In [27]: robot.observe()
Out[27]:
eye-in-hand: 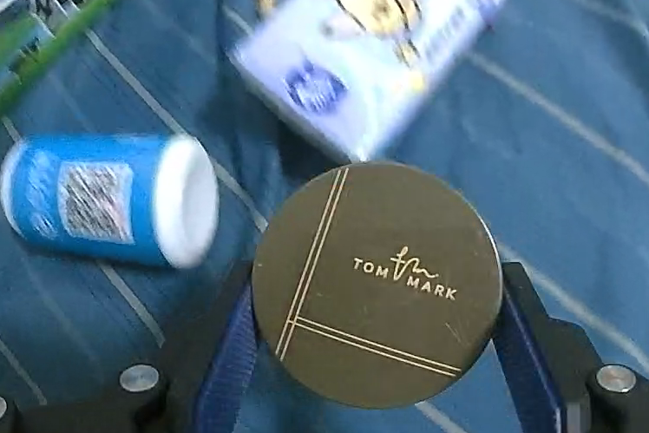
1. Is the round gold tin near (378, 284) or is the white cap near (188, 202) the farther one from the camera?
white cap
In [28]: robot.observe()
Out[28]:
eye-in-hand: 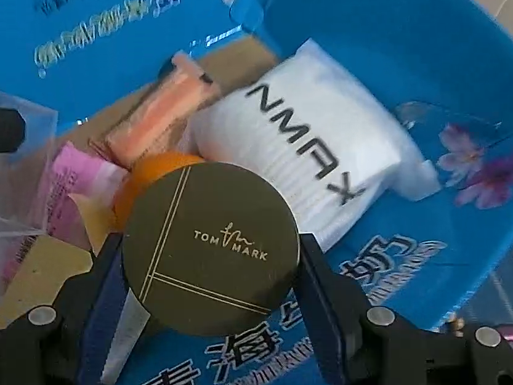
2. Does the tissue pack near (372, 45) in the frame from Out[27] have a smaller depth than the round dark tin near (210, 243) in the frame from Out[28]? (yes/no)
no
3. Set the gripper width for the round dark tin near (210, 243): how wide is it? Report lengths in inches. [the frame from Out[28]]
2.1
